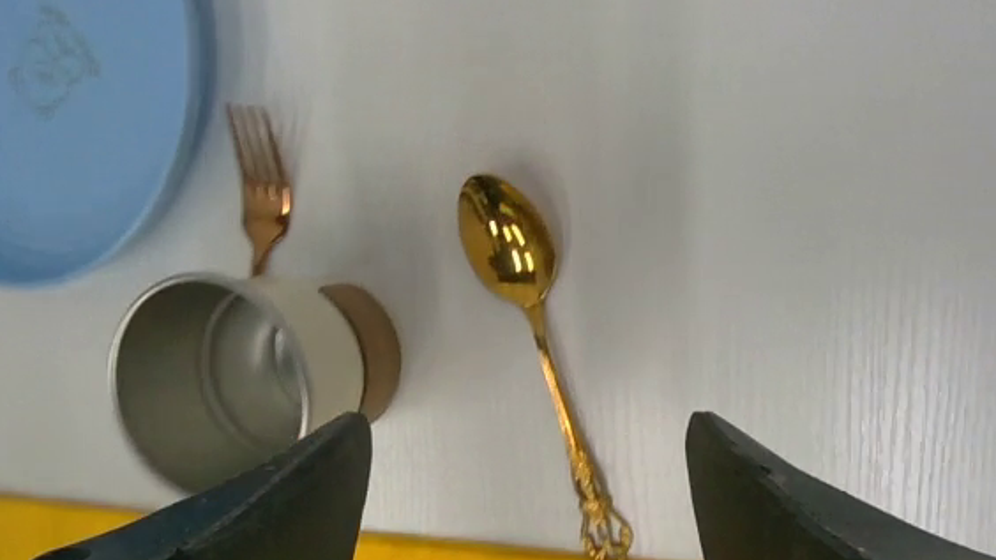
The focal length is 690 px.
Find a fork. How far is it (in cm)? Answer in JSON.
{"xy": [267, 193], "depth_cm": 28.7}
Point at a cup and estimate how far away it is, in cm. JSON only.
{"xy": [228, 366], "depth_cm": 26.0}
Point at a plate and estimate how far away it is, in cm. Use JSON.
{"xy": [90, 57], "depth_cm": 29.3}
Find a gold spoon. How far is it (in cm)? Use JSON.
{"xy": [505, 241], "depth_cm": 24.6}
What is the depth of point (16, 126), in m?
0.31
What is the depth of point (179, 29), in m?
0.27
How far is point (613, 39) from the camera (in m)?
0.25
